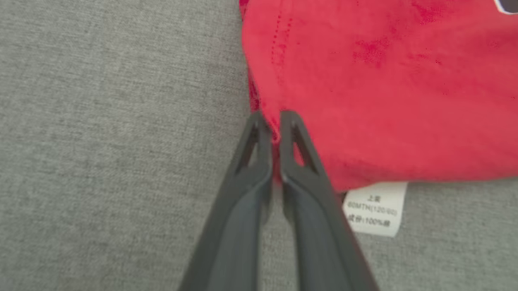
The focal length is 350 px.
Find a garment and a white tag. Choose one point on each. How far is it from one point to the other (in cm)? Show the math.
Garment: pixel (461, 71), depth ≈ 17.0 cm
White tag: pixel (373, 202), depth ≈ 14.6 cm
Gap in the image plane ≈ 7.6 cm
Depth gap = 17.0 - 14.6 = 2.4 cm
Straight-line distance = √(gap in the image plane² + depth gap²) = √(7.6² + 2.4²) = 8.0 cm
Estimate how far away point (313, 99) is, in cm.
14.6
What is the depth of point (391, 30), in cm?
16.9
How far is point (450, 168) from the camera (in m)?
0.15
